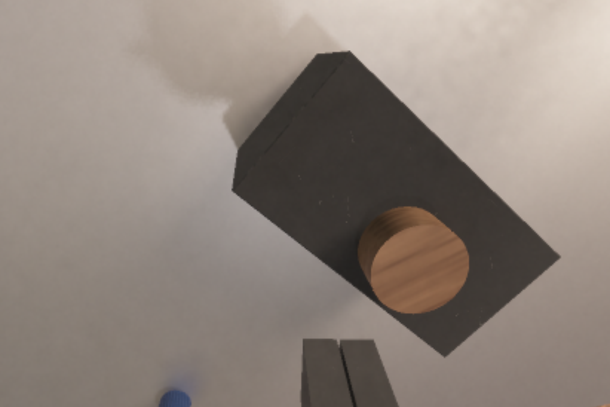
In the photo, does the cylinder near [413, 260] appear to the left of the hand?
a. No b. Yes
a
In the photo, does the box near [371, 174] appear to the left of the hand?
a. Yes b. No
b
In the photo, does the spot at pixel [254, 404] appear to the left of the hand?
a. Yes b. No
a
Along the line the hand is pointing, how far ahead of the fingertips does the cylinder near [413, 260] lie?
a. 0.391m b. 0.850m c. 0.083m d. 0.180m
c
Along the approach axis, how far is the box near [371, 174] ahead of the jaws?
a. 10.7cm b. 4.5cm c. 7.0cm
a
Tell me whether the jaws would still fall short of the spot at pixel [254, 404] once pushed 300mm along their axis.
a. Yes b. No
b
